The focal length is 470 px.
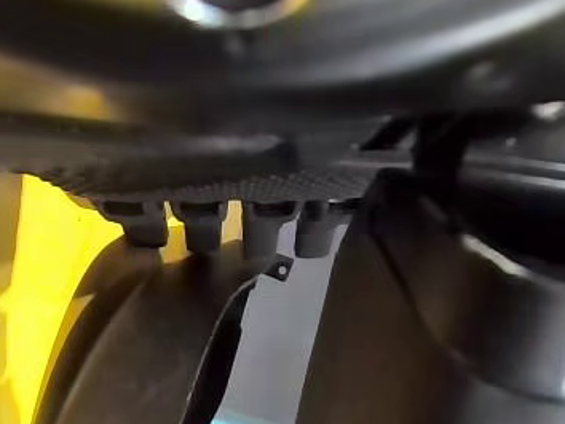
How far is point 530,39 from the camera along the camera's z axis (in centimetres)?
5.0

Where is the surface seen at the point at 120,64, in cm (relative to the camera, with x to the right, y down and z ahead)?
(-1.6, -1.4, 4.8)

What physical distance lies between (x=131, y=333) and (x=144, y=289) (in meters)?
0.014

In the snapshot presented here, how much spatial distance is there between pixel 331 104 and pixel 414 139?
0.018 m

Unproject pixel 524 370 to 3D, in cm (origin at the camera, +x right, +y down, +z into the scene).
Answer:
(2.4, 1.6, 4.9)

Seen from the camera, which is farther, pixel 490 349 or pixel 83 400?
pixel 83 400

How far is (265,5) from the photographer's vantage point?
1.88 inches

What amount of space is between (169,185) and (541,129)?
0.050m

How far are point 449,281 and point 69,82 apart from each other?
4.5 cm

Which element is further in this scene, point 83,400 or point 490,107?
point 83,400

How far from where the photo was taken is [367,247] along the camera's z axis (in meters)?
0.070

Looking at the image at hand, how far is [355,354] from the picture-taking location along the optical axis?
0.220ft

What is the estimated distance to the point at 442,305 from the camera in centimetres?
5.4

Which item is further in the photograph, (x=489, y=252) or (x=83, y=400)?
(x=83, y=400)

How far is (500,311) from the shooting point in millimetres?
50

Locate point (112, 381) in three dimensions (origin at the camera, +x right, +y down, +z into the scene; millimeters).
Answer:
(-46, 45, 119)

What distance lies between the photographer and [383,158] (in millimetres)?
69

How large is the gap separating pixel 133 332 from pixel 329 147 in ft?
0.291

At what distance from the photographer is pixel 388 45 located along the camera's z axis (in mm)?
49

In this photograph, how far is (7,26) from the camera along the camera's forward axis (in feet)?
0.151

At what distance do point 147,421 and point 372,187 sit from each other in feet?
0.283
